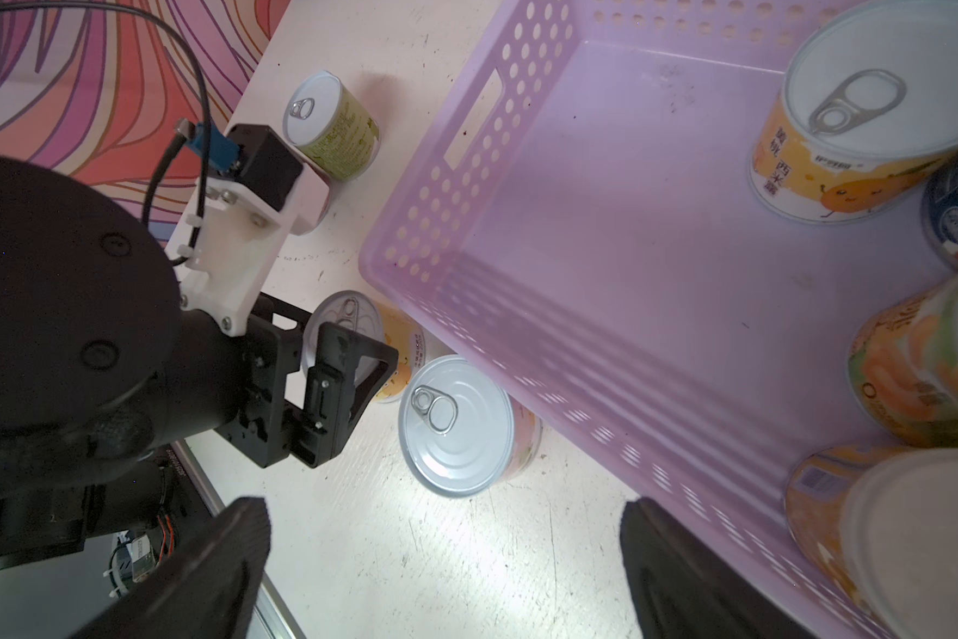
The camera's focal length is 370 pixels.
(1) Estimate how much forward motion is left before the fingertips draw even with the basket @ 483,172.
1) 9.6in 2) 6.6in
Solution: 1
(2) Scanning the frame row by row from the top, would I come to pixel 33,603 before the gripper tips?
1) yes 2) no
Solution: 2
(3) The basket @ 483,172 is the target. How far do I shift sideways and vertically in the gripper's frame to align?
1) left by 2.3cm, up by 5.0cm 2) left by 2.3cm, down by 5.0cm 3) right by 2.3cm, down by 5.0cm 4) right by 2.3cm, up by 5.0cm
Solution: 4
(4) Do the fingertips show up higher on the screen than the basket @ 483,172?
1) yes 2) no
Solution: 2
